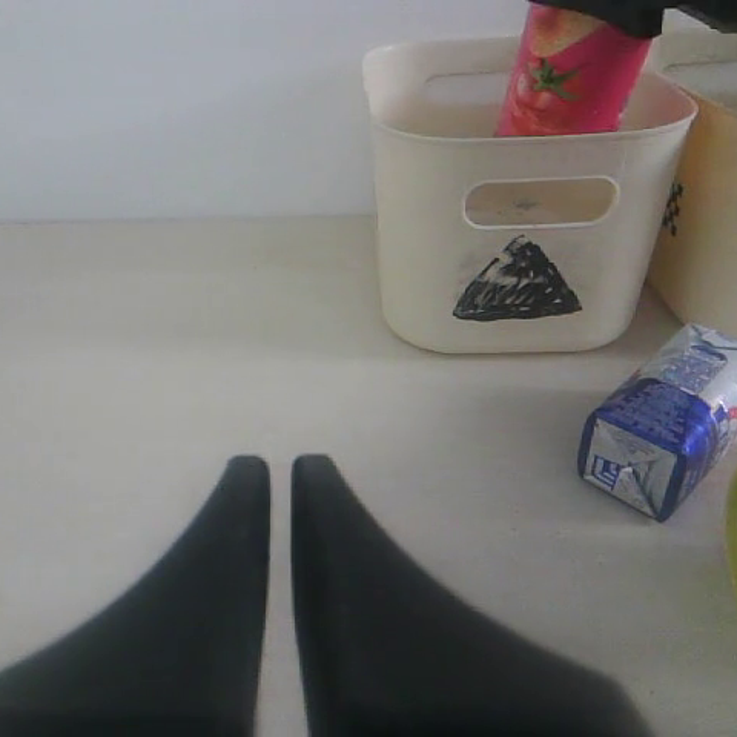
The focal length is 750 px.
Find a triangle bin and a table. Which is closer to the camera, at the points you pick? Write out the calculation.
Triangle bin: pixel (410, 229), depth ≈ 43.8 cm
Table: pixel (28, 384), depth ≈ 48.6 cm
Depths: 43.8 < 48.6
Answer: triangle bin
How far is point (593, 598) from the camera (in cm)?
32.6
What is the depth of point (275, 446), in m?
0.421
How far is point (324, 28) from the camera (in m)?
0.604
